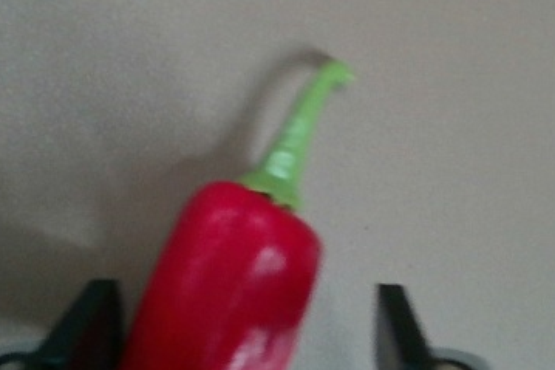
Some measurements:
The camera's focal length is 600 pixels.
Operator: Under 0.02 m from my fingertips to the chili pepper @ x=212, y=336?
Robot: Nope.
